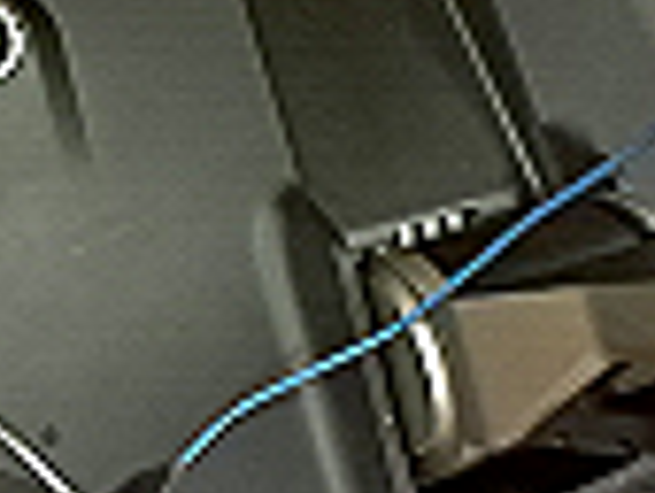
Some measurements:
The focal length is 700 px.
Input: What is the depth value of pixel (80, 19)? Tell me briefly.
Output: Approximately 16.1 inches.
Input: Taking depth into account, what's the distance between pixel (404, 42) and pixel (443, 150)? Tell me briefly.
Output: About 3.3 inches.
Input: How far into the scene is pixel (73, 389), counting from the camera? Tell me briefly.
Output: Around 15.0 inches.
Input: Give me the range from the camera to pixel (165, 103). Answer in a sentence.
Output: Its depth is about 16.4 inches.
